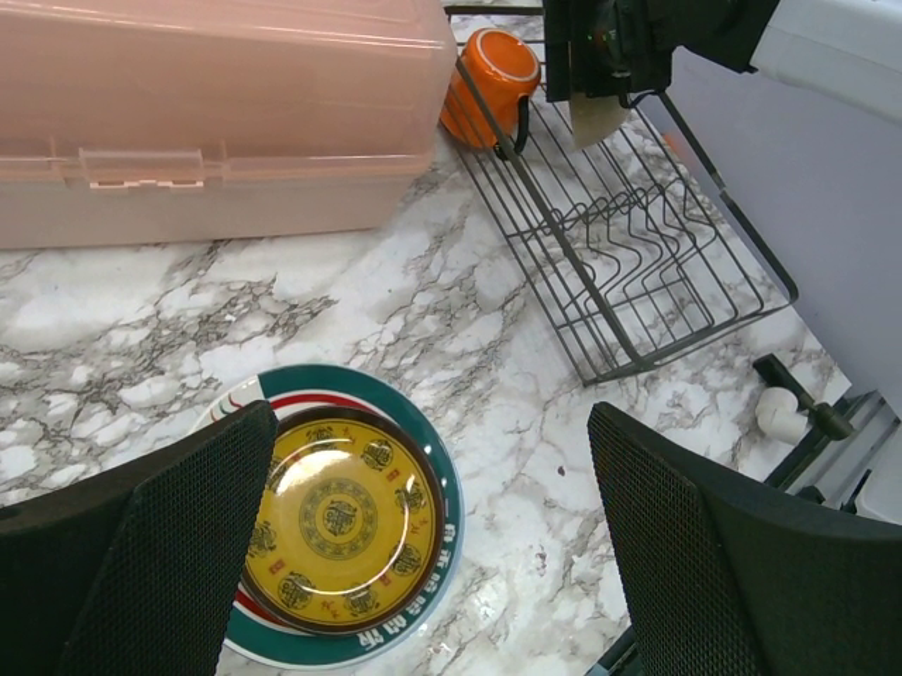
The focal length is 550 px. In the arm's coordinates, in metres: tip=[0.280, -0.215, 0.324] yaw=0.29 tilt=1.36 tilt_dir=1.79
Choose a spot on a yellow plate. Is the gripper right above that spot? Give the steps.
Yellow plate: pixel (346, 542)
Spot straight below the gripper: (313, 540)
Error right in the picture: about 0.022 m
Error up in the picture: about 0.000 m
Picture right, in the arm's axes = (cos(yaw), sin(yaw)) = (cos(0.29), sin(0.29)) = (0.958, 0.286)
Picture up, in the arm's axes = (-sin(yaw), cos(yaw)) = (-0.286, 0.958)
Move = error right * picture right + error up * picture up = 0.022 * (0.958, 0.286) + 0.000 * (-0.286, 0.958) = (0.021, 0.006) m
Goal = tip + move = (0.280, -0.215) + (0.021, 0.006) = (0.301, -0.209) m
Length of the move = sqrt(0.021^2 + 0.006^2) = 0.022 m
Lined up (within 0.02 m)? 0.022 >= 0.02, so no
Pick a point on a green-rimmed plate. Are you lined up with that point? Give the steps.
Green-rimmed plate: pixel (292, 387)
Spot straight below the gripper: (313, 540)
Error right in the picture: about -0.028 m
Error up in the picture: about 0.102 m
Picture right, in the arm's axes = (cos(yaw), sin(yaw)) = (cos(0.29), sin(0.29)) = (0.958, 0.286)
Picture up, in the arm's axes = (-sin(yaw), cos(yaw)) = (-0.286, 0.958)
Move = error right * picture right + error up * picture up = -0.028 * (0.958, 0.286) + 0.102 * (-0.286, 0.958) = (-0.056, 0.090) m
Goal = tip + move = (0.280, -0.215) + (-0.056, 0.090) = (0.224, -0.125) m
Length of the move = sqrt((-0.056)^2 + 0.090^2) = 0.106 m
Lined up (within 0.02 m)? 0.106 >= 0.02, so no
